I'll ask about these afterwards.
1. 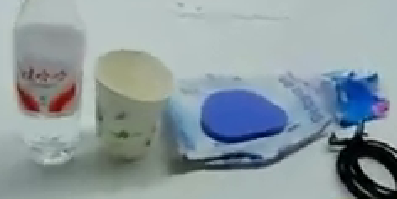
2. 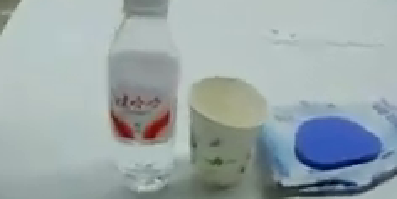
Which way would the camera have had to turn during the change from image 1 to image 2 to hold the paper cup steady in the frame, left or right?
right
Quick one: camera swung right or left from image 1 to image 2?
left
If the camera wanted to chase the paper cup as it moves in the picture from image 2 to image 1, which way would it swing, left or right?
left
